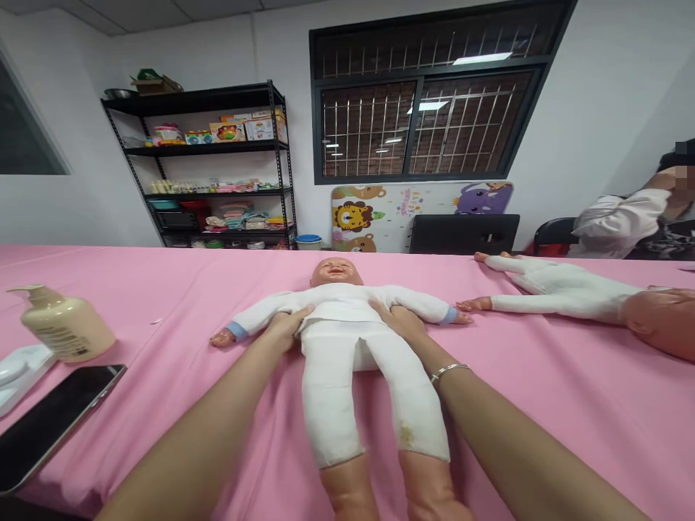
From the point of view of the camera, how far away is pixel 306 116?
1897mm

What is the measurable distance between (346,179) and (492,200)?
1.44 m

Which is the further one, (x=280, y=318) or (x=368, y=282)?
(x=368, y=282)

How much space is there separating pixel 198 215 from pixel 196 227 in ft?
0.54

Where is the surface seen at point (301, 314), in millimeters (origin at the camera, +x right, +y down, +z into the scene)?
(-81, 124, 388)

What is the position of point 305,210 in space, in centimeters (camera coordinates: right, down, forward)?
(-42.5, -66.6, 226.1)

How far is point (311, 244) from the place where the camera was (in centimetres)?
215.6

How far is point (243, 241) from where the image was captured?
228.3 centimetres

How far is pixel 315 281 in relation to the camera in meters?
0.48

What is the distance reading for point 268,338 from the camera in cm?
31.7

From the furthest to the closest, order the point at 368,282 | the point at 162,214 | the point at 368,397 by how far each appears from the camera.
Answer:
the point at 162,214
the point at 368,282
the point at 368,397

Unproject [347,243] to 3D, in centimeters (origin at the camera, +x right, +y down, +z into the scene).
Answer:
(-1.7, -22.9, 241.5)

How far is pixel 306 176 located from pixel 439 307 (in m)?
2.10

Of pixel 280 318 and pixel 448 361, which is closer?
pixel 448 361

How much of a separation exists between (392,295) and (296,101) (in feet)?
7.70

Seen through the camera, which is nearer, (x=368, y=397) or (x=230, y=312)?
(x=368, y=397)

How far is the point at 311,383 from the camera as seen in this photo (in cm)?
25.6

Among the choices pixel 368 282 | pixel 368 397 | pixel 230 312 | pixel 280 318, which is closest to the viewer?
pixel 368 397

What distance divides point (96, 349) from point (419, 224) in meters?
2.56

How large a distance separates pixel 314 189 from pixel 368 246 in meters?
0.93

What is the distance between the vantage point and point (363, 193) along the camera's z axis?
223.6 centimetres

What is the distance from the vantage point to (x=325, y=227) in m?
2.30

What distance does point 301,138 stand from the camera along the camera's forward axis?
1.98 meters
